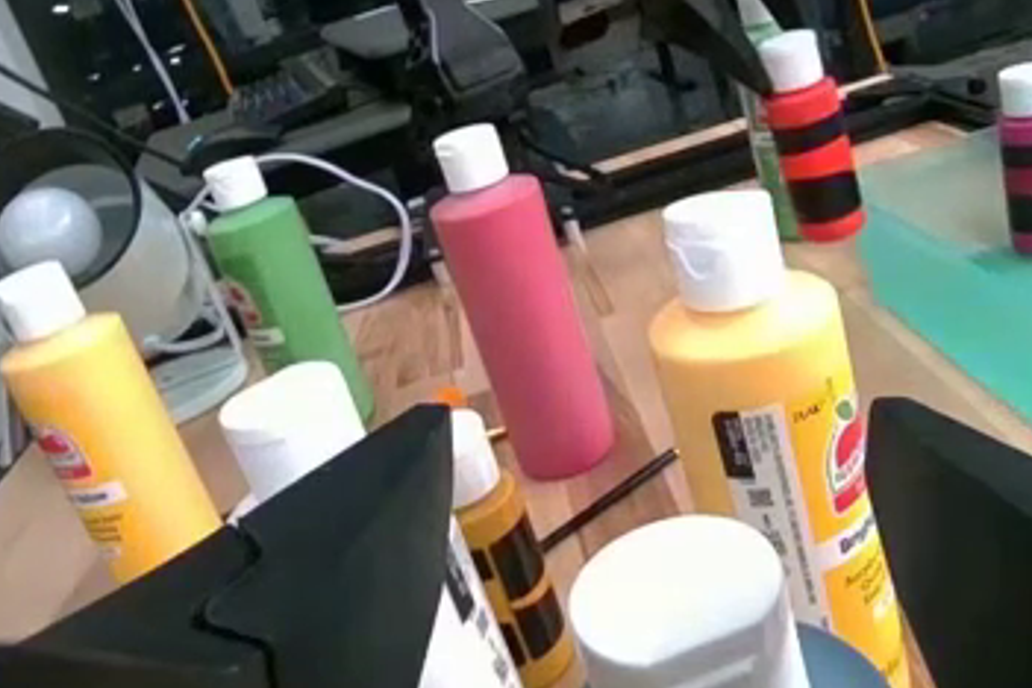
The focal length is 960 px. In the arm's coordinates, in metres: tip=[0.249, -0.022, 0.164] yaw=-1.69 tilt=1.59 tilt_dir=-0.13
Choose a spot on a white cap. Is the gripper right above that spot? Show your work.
White cap: at (680, 618)
Spot straight below the gripper: (720, 570)
Offset right in the image ≈ -0.006 m
Offset up in the image ≈ -0.007 m
Image right, in the arm's axes = (cos(yaw), sin(yaw)) = (cos(-1.69), sin(-1.69)) = (-0.119, -0.993)
Image up, in the arm's axes = (-sin(yaw), cos(yaw)) = (0.993, -0.119)
Move = offset right × image right + offset up × image up = -0.006 × (-0.119, -0.993) + (-0.007) × (0.993, -0.119) = (-0.006, 0.007) m
New position = tip + move = (0.249, -0.022) + (-0.006, 0.007) = (0.243, -0.015) m
Distance to move = √((-0.006)² + 0.007²) = 0.009 m
Lined up (within 0.02 m)? 0.009 < 0.02, so yes
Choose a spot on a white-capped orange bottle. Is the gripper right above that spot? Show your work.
White-capped orange bottle: at (748, 333)
Spot straight below the gripper: (720, 570)
Offset right in the image ≈ 0.016 m
Offset up in the image ≈ 0.112 m
Image right, in the arm's axes = (cos(yaw), sin(yaw)) = (cos(-1.69), sin(-1.69)) = (-0.119, -0.993)
Image up, in the arm's axes = (-sin(yaw), cos(yaw)) = (0.993, -0.119)
Move = offset right × image right + offset up × image up = 0.016 × (-0.119, -0.993) + 0.112 × (0.993, -0.119) = (0.109, -0.029) m
New position = tip + move = (0.249, -0.022) + (0.109, -0.029) = (0.358, -0.051) m
Distance to move = √(0.109² + (-0.029)²) = 0.113 m
Lined up (within 0.02 m)? 0.113 ≥ 0.02, so no
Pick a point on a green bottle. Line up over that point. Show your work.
Green bottle: at (263, 257)
Spot straight below the gripper: (720, 570)
Offset right in the image ≈ -0.206 m
Offset up in the image ≈ 0.379 m
Image right, in the arm's axes = (cos(yaw), sin(yaw)) = (cos(-1.69), sin(-1.69)) = (-0.119, -0.993)
Image up, in the arm's axes = (-sin(yaw), cos(yaw)) = (0.993, -0.119)
Move = offset right × image right + offset up × image up = -0.206 × (-0.119, -0.993) + 0.379 × (0.993, -0.119) = (0.401, 0.159) m
New position = tip + move = (0.249, -0.022) + (0.401, 0.159) = (0.650, 0.137) m
Distance to move = √(0.401² + 0.159²) = 0.431 m
Lined up to begin with (within 0.02 m)? 0.431 ≥ 0.02, so no
